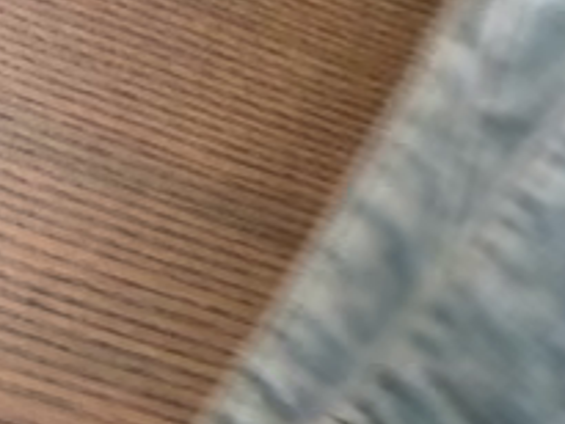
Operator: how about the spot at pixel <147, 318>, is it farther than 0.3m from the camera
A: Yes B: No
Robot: B: No
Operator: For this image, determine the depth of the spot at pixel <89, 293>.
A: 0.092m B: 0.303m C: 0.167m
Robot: C: 0.167m
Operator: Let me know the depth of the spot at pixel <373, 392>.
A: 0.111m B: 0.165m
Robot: B: 0.165m
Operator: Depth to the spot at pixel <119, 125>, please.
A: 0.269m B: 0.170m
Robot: B: 0.170m
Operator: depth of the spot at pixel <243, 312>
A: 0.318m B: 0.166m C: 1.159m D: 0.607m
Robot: B: 0.166m
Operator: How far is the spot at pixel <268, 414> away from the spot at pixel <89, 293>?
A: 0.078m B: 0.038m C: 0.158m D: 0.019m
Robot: B: 0.038m
